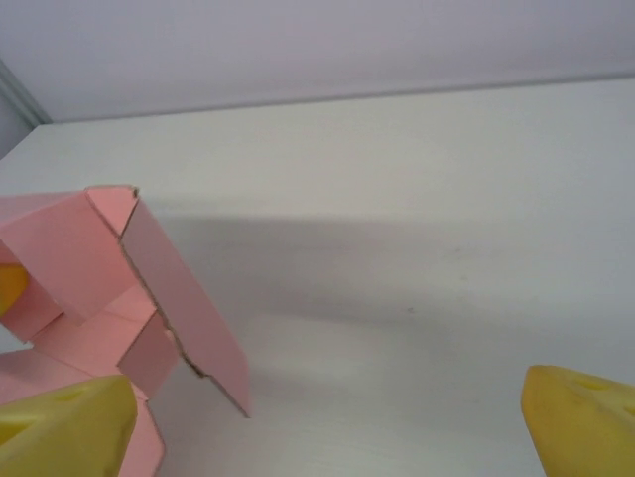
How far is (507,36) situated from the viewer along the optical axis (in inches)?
17.43

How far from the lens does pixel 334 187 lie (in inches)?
17.08

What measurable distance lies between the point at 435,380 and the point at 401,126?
311mm

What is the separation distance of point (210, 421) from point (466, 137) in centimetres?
38.6

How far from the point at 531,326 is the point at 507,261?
0.06m

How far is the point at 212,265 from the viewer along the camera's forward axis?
0.40 metres

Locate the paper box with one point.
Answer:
[189,308]

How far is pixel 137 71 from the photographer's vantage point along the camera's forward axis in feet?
1.95

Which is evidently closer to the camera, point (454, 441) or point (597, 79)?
point (454, 441)

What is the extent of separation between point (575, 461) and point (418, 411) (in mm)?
208

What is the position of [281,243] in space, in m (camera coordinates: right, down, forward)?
(-0.039, 0.006, 0.397)

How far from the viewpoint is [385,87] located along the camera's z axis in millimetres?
529

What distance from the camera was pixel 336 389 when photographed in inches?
11.46

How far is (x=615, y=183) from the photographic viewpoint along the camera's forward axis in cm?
35.5

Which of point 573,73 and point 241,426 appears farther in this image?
point 573,73

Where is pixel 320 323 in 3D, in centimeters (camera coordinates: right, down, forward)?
(0.1, 7.3, 33.0)

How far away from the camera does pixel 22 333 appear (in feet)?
0.76

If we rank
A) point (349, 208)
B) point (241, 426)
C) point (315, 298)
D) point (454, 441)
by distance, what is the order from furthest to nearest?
point (349, 208) → point (315, 298) → point (241, 426) → point (454, 441)
